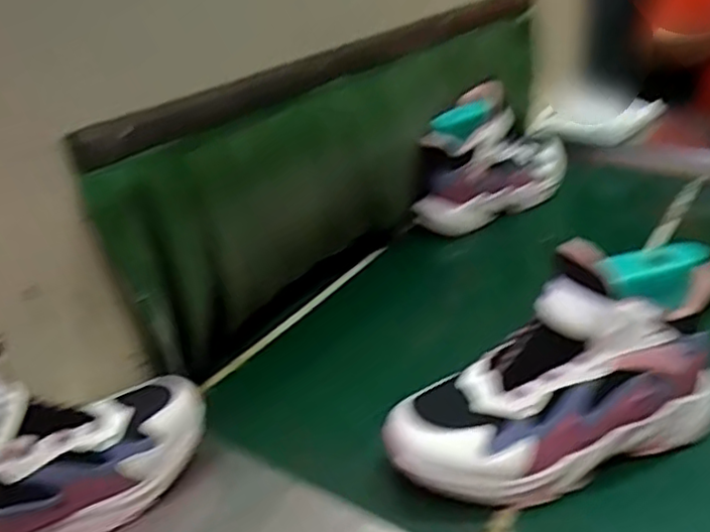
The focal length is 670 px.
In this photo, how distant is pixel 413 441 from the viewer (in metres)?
0.489

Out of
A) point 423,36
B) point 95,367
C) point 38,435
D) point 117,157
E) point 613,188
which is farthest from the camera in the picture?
point 613,188

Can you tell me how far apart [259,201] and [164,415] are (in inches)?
8.74

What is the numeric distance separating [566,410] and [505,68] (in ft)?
2.005

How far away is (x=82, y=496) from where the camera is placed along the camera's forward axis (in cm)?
44.0

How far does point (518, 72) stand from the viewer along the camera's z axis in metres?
1.002

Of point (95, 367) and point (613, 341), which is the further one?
point (95, 367)

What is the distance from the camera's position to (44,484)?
42.0cm

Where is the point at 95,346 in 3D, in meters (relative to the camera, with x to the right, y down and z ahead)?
(-0.218, 0.067, 0.575)

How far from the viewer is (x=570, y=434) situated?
1.565 ft

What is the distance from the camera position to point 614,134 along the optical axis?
1017 millimetres

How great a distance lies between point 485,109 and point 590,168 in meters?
0.266

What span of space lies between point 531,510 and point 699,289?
206 mm

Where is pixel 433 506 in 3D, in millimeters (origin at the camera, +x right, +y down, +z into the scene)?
(59, 179, 497)

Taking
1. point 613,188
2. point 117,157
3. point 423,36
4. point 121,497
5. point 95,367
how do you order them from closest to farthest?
point 121,497 → point 117,157 → point 95,367 → point 423,36 → point 613,188

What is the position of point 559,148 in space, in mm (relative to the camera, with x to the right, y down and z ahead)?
(298, -171, 959)

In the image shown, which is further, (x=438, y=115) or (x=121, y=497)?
(x=438, y=115)

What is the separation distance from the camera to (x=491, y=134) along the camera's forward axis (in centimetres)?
85.6

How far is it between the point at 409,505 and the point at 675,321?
242 mm

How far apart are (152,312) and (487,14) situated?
0.601 metres

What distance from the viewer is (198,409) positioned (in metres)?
0.508

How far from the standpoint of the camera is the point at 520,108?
104.4 centimetres

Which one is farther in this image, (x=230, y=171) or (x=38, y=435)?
(x=230, y=171)
